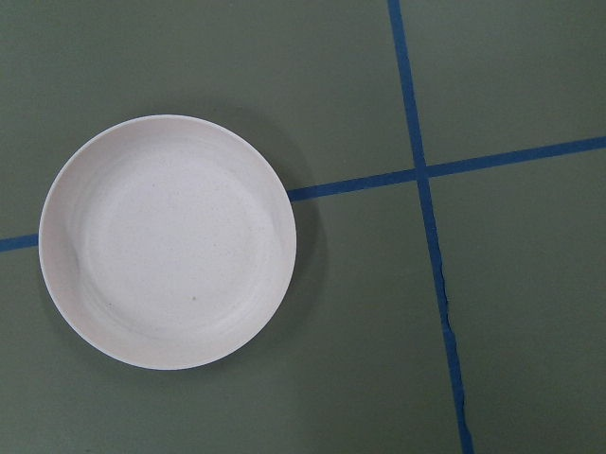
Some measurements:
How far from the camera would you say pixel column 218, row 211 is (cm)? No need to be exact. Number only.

37

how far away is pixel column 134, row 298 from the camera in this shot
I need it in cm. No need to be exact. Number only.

37

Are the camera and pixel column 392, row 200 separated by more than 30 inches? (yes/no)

no

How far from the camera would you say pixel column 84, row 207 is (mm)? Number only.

363

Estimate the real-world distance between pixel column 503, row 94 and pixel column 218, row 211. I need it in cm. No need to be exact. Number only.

27

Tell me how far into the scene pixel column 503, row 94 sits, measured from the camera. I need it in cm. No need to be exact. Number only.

38

